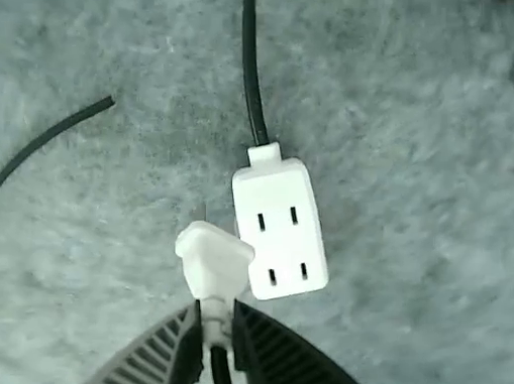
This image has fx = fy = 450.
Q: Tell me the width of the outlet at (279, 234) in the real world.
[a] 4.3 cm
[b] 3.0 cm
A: [b] 3.0 cm
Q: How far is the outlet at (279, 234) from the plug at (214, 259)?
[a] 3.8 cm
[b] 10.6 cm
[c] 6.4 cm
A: [a] 3.8 cm
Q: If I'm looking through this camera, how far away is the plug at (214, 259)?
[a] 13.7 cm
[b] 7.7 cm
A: [a] 13.7 cm
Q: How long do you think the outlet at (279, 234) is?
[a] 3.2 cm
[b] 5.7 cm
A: [b] 5.7 cm
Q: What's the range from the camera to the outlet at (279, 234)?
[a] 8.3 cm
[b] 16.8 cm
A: [b] 16.8 cm
